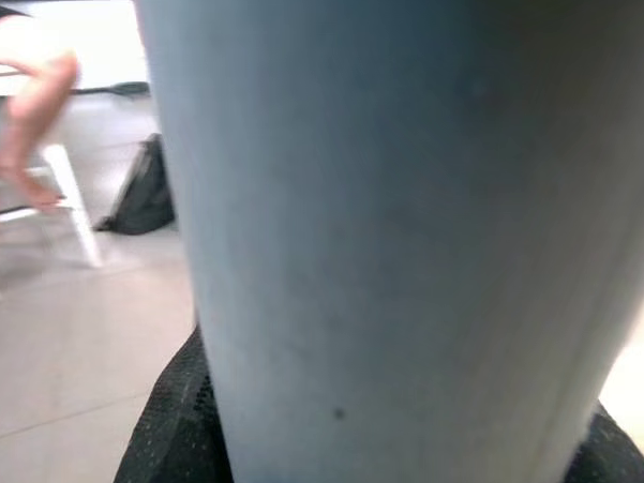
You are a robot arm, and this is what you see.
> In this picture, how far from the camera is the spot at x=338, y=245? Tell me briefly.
Close to 0.050 metres.
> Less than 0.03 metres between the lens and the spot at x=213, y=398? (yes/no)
No.
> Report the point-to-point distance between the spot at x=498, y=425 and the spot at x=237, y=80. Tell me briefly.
Just about 0.057 metres.
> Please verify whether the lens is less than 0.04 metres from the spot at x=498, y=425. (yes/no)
No.
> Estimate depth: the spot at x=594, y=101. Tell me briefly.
0.043 metres from the camera.
